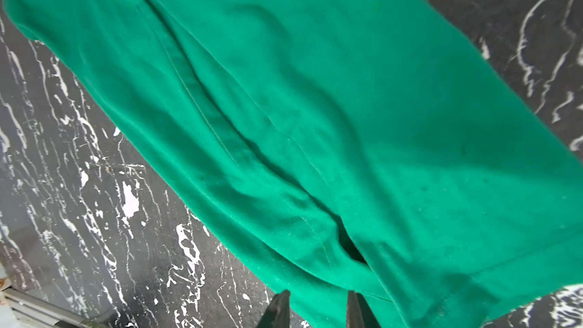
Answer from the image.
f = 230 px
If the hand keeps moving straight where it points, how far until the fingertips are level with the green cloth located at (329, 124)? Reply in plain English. The approach-axis offset between the TCP and the green cloth located at (329, 124) is 0.074 m.
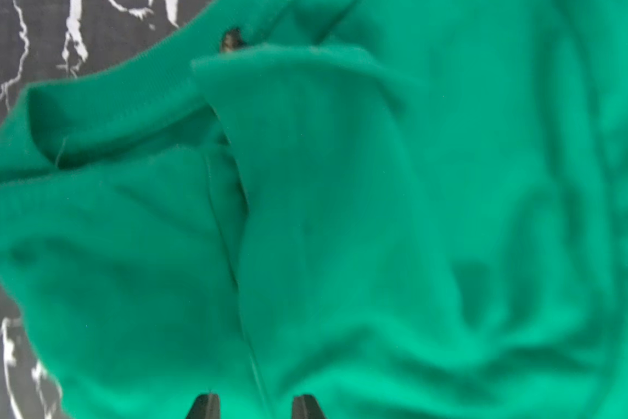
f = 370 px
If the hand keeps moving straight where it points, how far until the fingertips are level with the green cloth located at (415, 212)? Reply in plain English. The approach-axis offset between the TCP and the green cloth located at (415, 212) is 0.045 m.
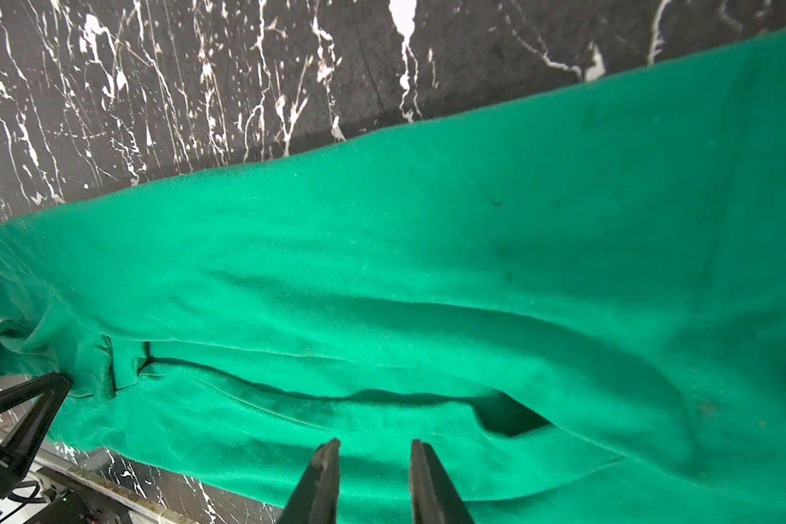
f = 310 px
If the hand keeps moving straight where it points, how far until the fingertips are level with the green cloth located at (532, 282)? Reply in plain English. The approach-axis offset between the TCP and the green cloth located at (532, 282) is 0.052 m.
